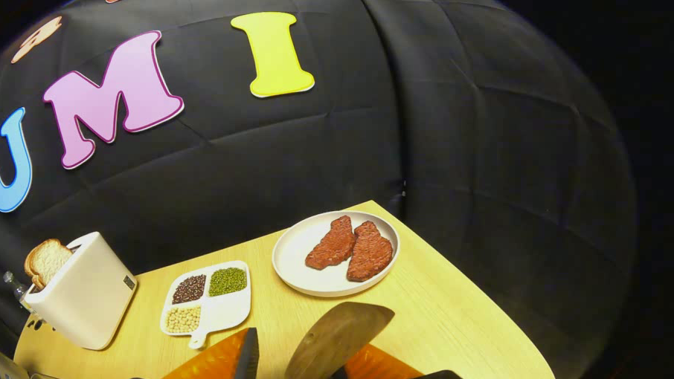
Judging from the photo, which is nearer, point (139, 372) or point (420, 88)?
point (139, 372)

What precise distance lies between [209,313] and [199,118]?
1.463 feet

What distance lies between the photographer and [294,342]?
0.719 feet

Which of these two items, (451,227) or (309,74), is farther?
(451,227)

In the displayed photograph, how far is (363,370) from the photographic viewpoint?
7.7 centimetres

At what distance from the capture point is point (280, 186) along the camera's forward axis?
0.583 m

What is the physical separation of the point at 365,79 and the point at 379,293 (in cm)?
61.6

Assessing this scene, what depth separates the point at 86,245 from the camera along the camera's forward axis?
0.220m

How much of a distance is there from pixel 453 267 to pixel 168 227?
1.970 feet

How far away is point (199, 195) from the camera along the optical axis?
483 millimetres

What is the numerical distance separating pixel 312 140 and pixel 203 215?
1.120ft

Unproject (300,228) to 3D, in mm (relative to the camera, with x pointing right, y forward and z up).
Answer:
(-67, 426, -81)

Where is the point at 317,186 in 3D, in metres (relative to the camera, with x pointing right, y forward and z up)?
(-0.052, 0.635, 0.010)

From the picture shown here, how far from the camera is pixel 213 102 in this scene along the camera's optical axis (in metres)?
0.448

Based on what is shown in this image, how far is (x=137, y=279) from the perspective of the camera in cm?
34.4

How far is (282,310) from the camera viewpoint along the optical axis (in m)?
0.270

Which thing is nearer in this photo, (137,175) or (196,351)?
(196,351)
